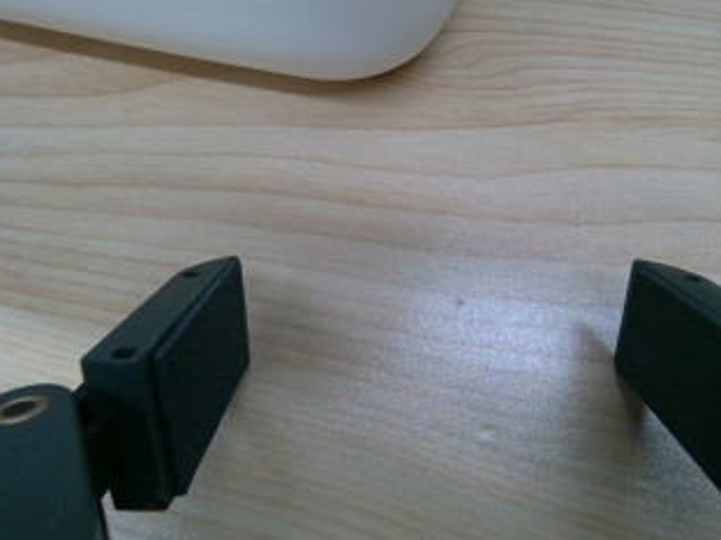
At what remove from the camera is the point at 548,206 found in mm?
118

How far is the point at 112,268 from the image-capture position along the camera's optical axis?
4.54 inches

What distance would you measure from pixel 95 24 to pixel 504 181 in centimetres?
11.2

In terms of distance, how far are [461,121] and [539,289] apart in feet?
0.17

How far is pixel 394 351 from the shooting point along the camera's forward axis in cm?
10.2

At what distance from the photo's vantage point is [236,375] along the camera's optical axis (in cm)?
9.2

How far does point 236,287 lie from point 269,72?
0.272ft

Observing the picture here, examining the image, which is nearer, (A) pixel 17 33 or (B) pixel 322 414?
(B) pixel 322 414

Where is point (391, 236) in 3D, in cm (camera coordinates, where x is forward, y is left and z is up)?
(11.6, -0.7, 0.8)

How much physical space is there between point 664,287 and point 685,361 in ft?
0.04

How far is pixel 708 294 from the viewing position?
0.07m

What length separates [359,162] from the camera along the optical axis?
0.415 ft

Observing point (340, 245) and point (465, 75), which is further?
point (465, 75)

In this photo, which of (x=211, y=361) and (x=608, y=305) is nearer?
(x=211, y=361)

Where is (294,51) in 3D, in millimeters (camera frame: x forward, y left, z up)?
(124, 16, 54)

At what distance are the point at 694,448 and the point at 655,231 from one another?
0.06 metres

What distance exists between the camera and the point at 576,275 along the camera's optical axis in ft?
0.36

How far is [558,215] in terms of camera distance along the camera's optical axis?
116mm

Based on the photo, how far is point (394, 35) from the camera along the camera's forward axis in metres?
0.12

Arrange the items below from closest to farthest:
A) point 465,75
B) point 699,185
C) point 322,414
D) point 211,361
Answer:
point 211,361, point 322,414, point 699,185, point 465,75

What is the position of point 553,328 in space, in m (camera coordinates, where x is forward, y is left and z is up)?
(0.103, -0.041, -0.012)

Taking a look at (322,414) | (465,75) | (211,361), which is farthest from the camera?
(465,75)

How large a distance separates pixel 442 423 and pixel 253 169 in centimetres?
7.6
